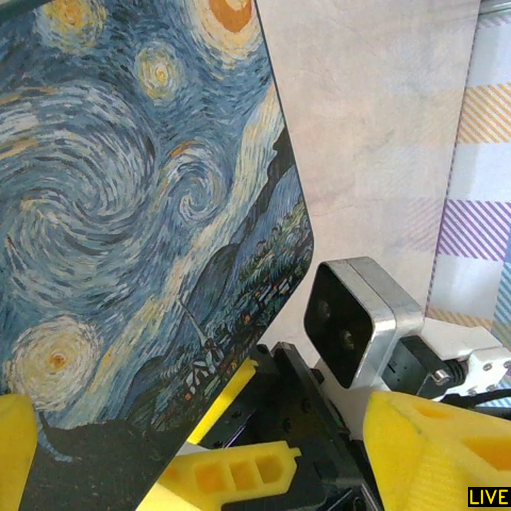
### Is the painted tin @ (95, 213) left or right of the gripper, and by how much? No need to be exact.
24 mm to the left.

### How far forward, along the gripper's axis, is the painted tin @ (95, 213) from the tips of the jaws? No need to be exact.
About 25 mm.

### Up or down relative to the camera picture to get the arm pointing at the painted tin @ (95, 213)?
Up.

